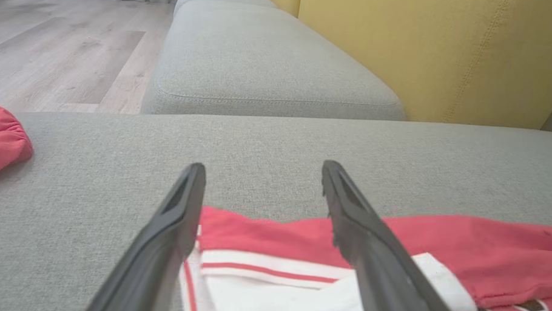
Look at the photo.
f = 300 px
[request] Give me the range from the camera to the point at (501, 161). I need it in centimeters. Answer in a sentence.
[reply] The point at (501, 161) has a depth from the camera of 38.4cm.
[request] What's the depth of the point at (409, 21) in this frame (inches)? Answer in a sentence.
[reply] Relative to the camera, the point at (409, 21) sits at a depth of 28.4in.
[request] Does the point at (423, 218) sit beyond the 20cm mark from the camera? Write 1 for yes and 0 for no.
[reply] 1
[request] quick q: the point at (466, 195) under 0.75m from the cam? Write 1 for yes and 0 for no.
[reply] 1
